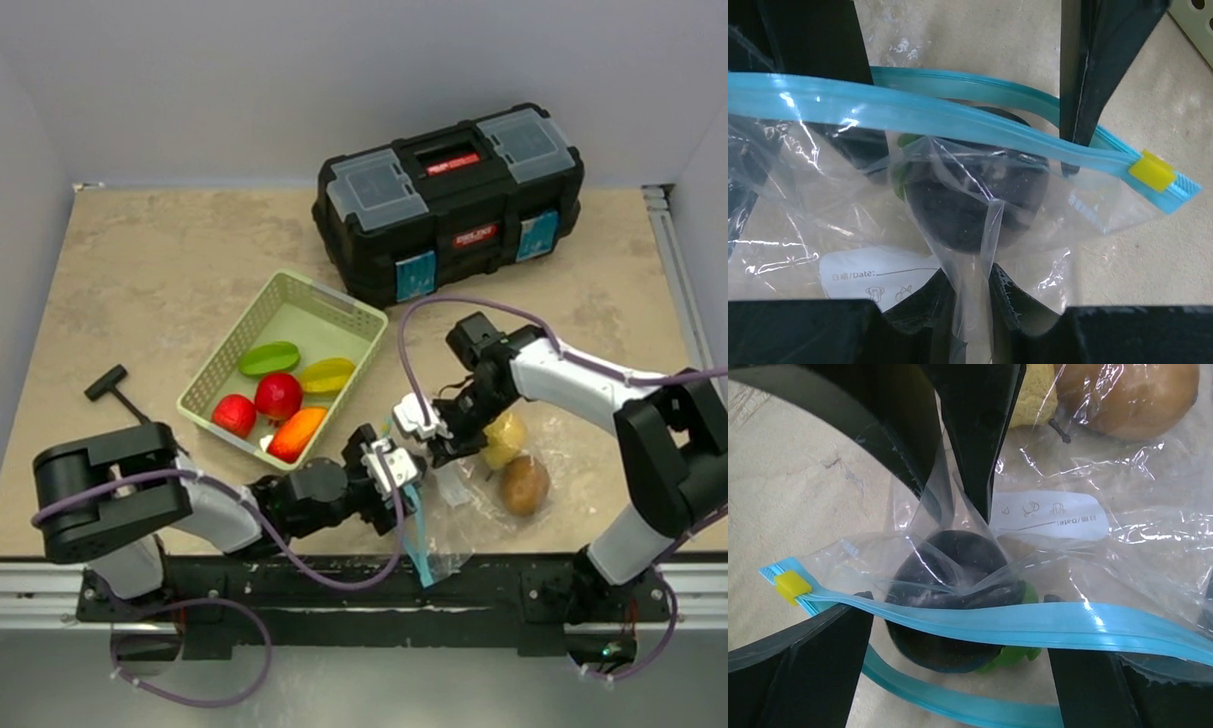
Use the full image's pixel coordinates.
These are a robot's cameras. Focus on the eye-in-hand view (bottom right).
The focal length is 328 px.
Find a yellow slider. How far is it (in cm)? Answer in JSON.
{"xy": [791, 585], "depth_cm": 13.2}
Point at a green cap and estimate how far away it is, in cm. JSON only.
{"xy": [951, 566], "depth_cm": 14.1}
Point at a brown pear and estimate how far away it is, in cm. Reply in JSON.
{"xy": [1124, 390], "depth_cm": 18.1}
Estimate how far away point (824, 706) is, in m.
0.104
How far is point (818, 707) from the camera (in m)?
0.101
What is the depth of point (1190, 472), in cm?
20.1
